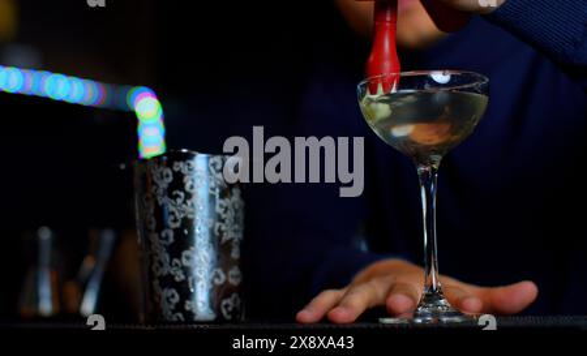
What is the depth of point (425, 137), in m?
0.652
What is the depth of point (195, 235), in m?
0.728
